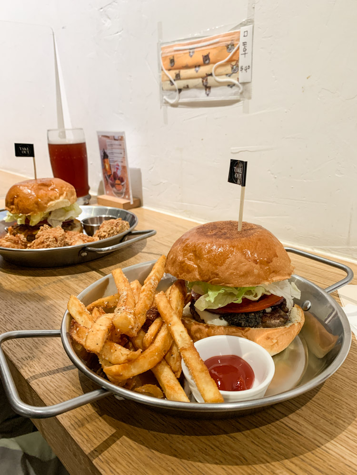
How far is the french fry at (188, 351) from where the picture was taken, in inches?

Depth: 13.5 inches.

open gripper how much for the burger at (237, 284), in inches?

Something like 4.5 inches.

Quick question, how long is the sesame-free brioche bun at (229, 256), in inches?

Approximately 4.2 inches.

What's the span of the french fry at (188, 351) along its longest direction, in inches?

About 3.5 inches, I think.

